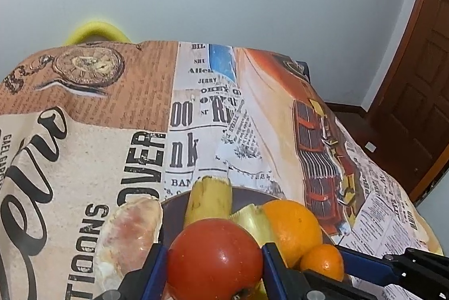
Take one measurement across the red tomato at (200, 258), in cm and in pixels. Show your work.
True span ≈ 4.3 cm
Edges: (175, 238), (249, 297)
Span in pixels = sqrt((249 - 175)^2 + (297 - 238)^2) = 95 px
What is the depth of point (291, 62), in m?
0.510
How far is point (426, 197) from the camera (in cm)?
95.8
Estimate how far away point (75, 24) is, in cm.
79.7
